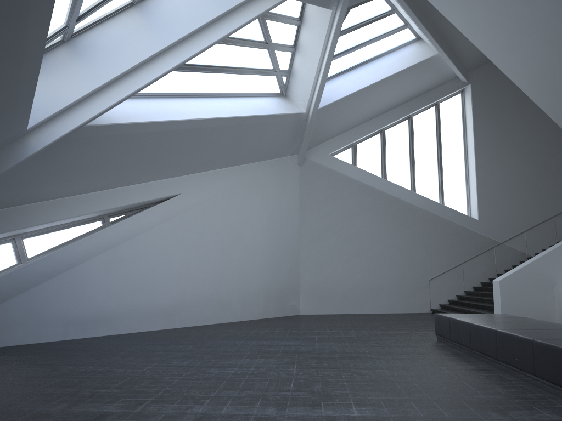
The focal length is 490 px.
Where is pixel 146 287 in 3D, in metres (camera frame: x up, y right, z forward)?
(-1.93, -3.37, 12.17)

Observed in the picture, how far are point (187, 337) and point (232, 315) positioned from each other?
3988 mm

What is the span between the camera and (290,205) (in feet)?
58.6

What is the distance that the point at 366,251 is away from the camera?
18.7 meters

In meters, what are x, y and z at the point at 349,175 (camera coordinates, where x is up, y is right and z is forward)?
(1.38, 2.69, 18.98)

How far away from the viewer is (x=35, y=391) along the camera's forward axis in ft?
18.4

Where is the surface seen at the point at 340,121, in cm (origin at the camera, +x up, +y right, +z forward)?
(336, 226, 1845)

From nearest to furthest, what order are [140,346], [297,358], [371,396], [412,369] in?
1. [371,396]
2. [412,369]
3. [297,358]
4. [140,346]

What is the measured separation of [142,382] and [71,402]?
1.11m

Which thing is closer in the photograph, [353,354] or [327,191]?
[353,354]

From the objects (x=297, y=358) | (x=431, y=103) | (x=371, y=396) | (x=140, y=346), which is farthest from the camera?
(x=431, y=103)

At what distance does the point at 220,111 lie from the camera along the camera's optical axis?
13.6 meters

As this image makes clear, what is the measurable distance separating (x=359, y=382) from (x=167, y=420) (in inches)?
103

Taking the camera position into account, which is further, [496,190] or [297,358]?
[496,190]

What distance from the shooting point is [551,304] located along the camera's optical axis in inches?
505

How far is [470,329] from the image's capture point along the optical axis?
8.13m

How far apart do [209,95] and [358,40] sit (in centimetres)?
632

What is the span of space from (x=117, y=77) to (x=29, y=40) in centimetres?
448

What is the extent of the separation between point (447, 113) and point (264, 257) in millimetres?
10776

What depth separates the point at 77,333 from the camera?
1055cm

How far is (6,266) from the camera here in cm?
1016

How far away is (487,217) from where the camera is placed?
20.1 metres

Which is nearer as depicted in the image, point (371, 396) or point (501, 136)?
point (371, 396)
